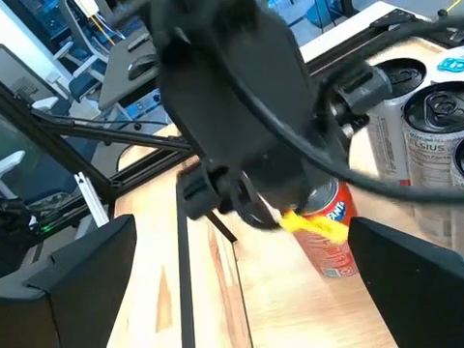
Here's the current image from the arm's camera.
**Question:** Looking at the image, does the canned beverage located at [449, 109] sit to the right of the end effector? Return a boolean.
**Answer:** true

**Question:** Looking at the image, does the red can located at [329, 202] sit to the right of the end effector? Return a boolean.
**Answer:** true

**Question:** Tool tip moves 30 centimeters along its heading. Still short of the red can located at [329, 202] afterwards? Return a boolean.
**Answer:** false

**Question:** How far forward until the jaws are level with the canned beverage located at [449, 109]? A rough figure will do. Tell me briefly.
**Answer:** The canned beverage located at [449, 109]: 13 centimeters.

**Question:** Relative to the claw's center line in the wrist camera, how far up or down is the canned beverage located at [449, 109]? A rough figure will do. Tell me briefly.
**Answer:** 2 centimeters up in the tool frame.

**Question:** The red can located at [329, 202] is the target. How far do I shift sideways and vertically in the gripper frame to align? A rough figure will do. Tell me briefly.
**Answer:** Shift 8 centimeters right and 6 centimeters down.

